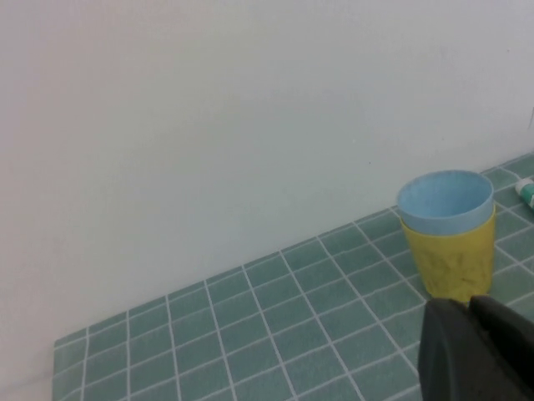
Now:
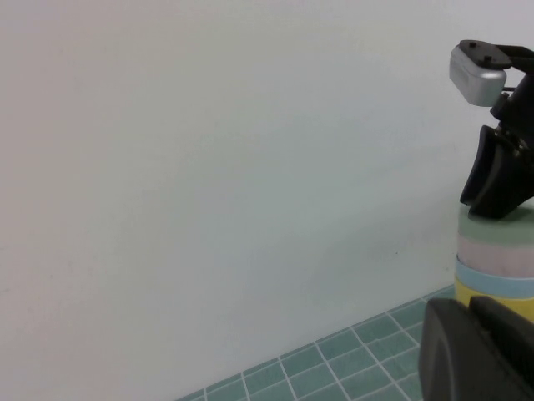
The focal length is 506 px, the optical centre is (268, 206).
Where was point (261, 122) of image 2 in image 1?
[229, 10]
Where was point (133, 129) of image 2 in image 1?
[75, 12]
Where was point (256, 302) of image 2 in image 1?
[220, 211]
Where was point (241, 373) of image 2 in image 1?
[204, 281]
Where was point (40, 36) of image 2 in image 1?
out of view
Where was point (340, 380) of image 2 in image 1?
[306, 293]
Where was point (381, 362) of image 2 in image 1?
[347, 276]
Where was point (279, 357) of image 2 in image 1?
[243, 266]
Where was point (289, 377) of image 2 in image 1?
[253, 287]
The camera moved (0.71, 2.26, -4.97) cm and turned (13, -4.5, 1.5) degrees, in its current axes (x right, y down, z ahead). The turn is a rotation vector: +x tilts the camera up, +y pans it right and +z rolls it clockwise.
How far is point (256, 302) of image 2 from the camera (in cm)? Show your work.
Match in image 1: (220, 211)
Lens distortion: small
Corrected for the turn = (220, 211) rotated by (-13, 4.5, -1.5) degrees = (261, 329)
Shift in y = 329 − 302 = 27 px
Pixels from centre = 329 − 206 = 123 px
Depth = (focal length × move down − pixels from centre × move ahead) ÷ shift = (506 × 2.26 − 123 × (-4.97)) ÷ 27 = (1143.56 − (-611.31)) ÷ 27 = 1754.87 ÷ 27 = 65.0 cm
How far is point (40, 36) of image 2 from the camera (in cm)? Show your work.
Match in image 1: out of view, so can't triangulate
Depth by eye ≈ 51.8 cm
